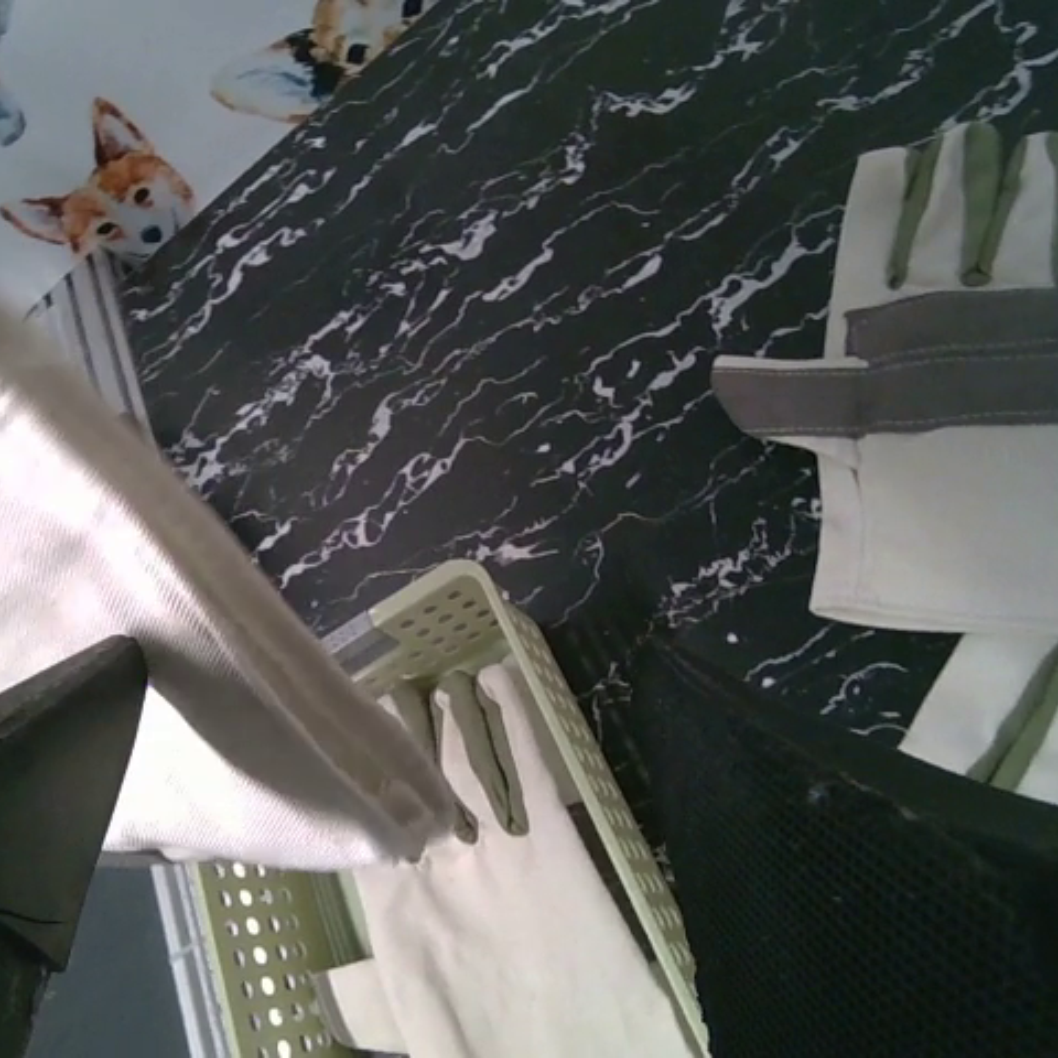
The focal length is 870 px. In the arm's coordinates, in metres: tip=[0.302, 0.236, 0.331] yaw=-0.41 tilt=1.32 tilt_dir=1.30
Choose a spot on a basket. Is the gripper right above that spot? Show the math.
Basket: at (281, 926)
Spot straight below the gripper: (718, 821)
Offset right in the image ≈ -0.228 m
Offset up in the image ≈ -0.046 m
Image right, in the arm's axes = (cos(yaw), sin(yaw)) = (cos(-0.41), sin(-0.41)) = (0.917, -0.399)
Image up, in the arm's axes = (-sin(yaw), cos(yaw)) = (0.399, 0.917)
Move = offset right × image right + offset up × image up = -0.228 × (0.917, -0.399) + (-0.046) × (0.399, 0.917) = (-0.227, 0.049) m
Target = tip + move = (0.302, 0.236) + (-0.227, 0.049) = (0.075, 0.285) m
Length of the move = √((-0.227)² + 0.049²) = 0.232 m
Lined up (within 0.02 m)? 0.232 ≥ 0.02, so no
